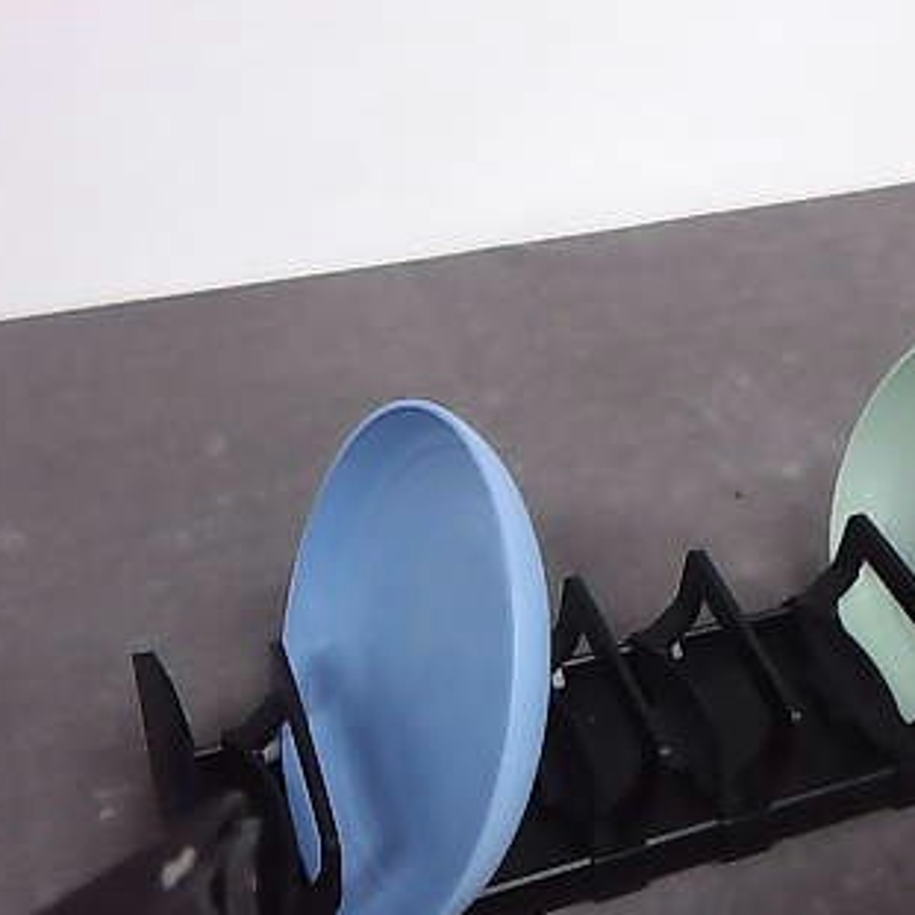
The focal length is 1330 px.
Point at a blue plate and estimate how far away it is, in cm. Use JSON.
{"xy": [419, 654], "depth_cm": 51.5}
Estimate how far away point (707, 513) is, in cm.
73.1
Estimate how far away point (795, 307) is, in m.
0.897
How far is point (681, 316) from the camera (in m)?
0.873
